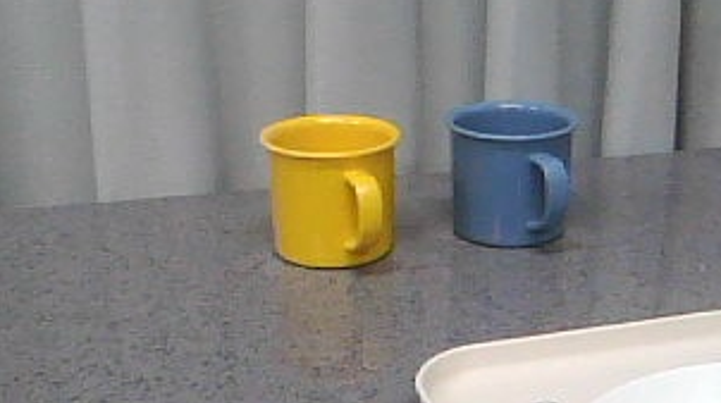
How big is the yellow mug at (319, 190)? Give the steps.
Real span ≈ 6.8 cm
Opposite edges: (270, 190), (392, 190)
Apparent span = 392 − 270 = 122 px
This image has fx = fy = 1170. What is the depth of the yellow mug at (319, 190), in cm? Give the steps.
Depth = focal length × real span / apparent span = 1170 × 6.8 / 122 = 65.2 cm
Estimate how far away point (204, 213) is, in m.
0.74
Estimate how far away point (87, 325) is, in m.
0.58
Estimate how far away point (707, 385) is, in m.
0.48
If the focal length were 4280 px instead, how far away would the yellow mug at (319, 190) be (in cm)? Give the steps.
Depth = focal length × real span / apparent span = 4280 × 6.8 / 122 = 238.6 cm
